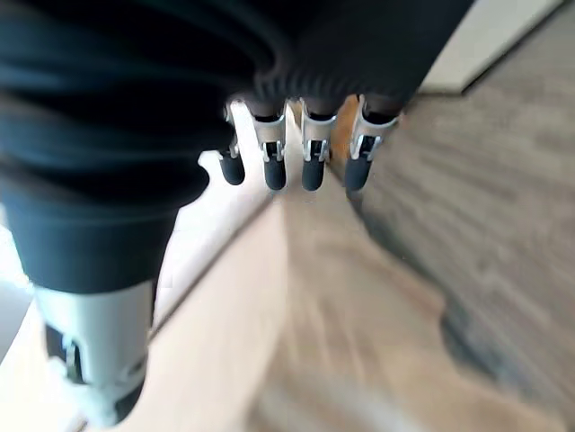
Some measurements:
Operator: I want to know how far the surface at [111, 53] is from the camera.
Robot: 4.2cm.
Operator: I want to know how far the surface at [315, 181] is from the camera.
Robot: 18.2cm.
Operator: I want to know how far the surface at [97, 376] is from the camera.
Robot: 6.9cm.
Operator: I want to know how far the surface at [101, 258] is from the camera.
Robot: 5.8cm.
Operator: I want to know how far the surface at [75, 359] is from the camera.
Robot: 6.6cm.
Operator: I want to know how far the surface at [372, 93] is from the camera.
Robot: 8.0cm.
